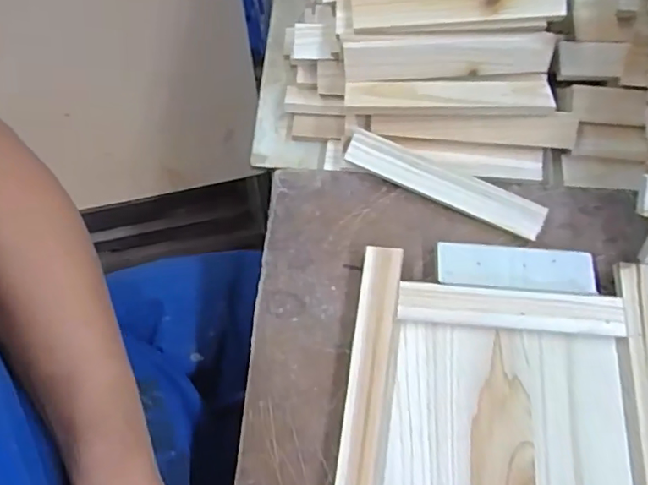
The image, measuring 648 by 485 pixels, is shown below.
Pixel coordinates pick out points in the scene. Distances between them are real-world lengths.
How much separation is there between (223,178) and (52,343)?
48.0 centimetres

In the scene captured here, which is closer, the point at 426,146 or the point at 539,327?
the point at 539,327

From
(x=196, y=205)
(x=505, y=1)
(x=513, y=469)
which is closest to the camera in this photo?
(x=513, y=469)

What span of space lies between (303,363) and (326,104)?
210mm

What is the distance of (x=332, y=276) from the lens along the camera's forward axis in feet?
1.371

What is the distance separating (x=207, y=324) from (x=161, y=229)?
43.6 centimetres

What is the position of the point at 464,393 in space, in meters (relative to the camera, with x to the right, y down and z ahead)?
(0.097, 0.104, 0.376)

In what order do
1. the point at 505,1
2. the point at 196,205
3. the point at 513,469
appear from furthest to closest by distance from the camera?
the point at 196,205 > the point at 505,1 > the point at 513,469

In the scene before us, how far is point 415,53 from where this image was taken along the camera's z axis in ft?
1.350

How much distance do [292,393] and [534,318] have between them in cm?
17.9

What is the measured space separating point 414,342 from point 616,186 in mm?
206

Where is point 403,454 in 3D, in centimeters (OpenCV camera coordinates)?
(5.4, 14.4, 36.9)

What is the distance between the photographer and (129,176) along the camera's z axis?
2.562 ft

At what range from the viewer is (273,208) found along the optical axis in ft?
1.429

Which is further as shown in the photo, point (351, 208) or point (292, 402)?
point (351, 208)

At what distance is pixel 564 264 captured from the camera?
0.395 m

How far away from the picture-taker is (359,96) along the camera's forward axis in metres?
0.415

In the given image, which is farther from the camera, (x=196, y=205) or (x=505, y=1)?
(x=196, y=205)

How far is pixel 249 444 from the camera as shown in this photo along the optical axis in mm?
382

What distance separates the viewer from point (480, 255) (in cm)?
40.0

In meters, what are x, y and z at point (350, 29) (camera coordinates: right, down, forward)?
(0.020, -0.162, 0.414)

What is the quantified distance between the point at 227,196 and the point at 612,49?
1.818 feet

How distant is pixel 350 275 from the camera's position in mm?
419
